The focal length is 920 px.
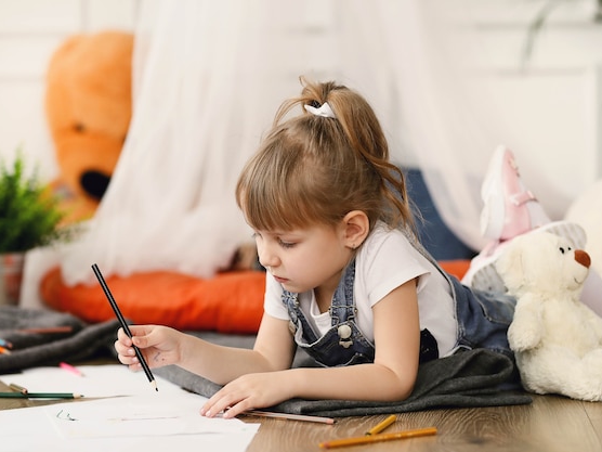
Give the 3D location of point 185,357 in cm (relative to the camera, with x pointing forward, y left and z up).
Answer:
(130, 16, -18)

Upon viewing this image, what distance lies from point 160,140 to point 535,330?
119 centimetres

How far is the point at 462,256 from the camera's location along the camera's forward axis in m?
2.40

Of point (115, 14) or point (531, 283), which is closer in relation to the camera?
point (531, 283)

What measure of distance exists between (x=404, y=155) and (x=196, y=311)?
2.64 ft

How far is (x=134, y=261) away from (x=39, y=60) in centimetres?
125

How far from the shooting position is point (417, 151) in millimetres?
2409

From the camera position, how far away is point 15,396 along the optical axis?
4.81 ft

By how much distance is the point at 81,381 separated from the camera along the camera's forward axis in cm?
162

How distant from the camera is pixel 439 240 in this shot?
2.40 metres

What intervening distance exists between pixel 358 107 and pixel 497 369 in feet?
1.50

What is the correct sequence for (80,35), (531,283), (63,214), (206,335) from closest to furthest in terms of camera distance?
(531,283)
(206,335)
(63,214)
(80,35)

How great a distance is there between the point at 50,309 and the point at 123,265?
279 millimetres

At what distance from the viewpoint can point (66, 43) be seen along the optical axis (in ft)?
9.77

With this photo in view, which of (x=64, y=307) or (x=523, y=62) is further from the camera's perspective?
(x=523, y=62)

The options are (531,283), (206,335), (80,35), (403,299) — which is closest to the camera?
(403,299)

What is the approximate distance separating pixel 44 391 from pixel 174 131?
3.15 ft

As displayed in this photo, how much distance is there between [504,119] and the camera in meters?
2.81

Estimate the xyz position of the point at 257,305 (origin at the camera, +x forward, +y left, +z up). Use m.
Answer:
(2.02, 0.10, -0.17)

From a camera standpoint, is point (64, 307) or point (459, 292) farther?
point (64, 307)

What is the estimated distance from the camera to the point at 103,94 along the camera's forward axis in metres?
2.82

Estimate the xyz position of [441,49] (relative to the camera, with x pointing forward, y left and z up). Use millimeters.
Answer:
(2456, -372, 469)

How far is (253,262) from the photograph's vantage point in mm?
2357
